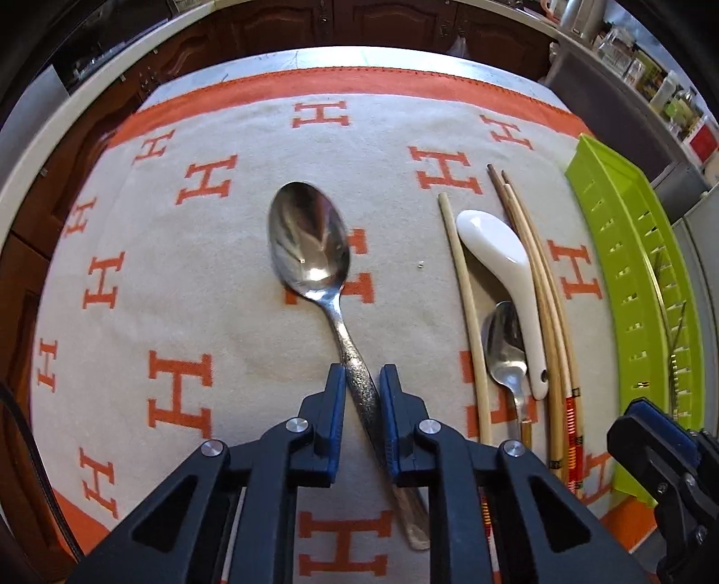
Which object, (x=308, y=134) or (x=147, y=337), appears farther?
(x=308, y=134)

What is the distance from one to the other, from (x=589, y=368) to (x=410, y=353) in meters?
0.130

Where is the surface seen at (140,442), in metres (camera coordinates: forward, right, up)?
(0.112, -0.131, -0.083)

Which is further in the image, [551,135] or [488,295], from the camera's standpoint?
[551,135]

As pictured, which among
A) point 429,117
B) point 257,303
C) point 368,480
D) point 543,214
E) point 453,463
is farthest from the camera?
point 429,117

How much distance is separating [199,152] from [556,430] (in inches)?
12.86

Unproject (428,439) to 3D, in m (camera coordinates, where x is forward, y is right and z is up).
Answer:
(0.075, 0.021, -0.040)

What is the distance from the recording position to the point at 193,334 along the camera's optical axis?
13.5 cm

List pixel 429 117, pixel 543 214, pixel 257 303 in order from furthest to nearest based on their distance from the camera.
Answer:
pixel 429 117 → pixel 543 214 → pixel 257 303

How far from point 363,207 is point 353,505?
0.548 feet

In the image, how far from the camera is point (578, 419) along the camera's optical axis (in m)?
0.116

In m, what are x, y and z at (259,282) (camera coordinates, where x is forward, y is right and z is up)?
(0.146, -0.054, 0.012)

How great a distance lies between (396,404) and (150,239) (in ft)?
0.632

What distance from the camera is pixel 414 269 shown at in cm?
15.0

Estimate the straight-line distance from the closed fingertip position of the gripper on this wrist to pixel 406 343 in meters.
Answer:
0.030

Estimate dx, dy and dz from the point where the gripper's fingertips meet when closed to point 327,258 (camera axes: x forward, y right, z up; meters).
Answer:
(0.012, -0.015, 0.059)

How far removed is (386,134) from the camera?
188mm

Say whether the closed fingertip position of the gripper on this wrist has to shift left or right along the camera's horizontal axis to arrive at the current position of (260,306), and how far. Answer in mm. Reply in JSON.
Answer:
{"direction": "left", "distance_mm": 52}

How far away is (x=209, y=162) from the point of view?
0.178 metres

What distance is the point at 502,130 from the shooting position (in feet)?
0.663

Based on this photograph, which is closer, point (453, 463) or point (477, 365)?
point (453, 463)

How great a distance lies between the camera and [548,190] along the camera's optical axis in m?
0.179

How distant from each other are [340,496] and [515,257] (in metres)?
0.155

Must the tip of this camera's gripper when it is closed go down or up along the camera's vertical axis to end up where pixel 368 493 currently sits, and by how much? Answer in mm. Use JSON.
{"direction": "down", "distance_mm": 58}

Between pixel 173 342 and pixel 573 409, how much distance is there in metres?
0.238

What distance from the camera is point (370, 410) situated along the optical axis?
0.124 metres

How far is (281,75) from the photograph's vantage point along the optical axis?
22.8 centimetres
